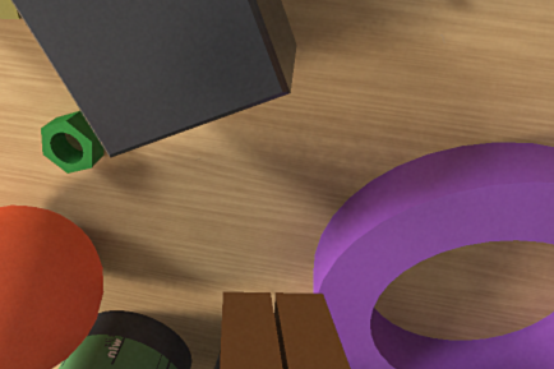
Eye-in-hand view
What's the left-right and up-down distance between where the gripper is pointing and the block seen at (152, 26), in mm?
left by 25 millimeters / up by 66 millimeters

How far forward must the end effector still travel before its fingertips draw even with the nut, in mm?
67 millimeters

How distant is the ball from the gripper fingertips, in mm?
86 millimeters

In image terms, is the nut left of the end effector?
yep

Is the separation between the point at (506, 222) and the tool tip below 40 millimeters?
nope

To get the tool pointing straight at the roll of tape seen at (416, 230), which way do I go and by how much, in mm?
right by 46 millimeters / up by 11 millimeters

